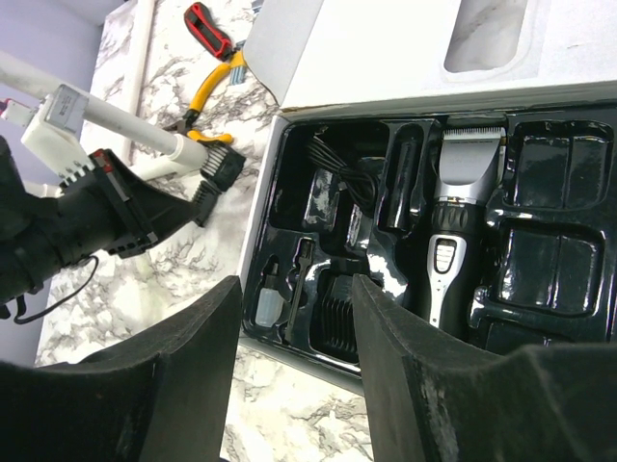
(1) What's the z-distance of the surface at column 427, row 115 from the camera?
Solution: 27.2 centimeters.
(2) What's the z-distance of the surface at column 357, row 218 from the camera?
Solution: 31.9 centimeters.
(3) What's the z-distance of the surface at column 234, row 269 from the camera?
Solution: 42.2 centimeters.
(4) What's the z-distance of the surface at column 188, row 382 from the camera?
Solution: 8.3 centimeters.
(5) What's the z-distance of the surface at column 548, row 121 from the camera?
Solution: 22.3 centimeters.
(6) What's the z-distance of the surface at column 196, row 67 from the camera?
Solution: 54.4 centimeters.
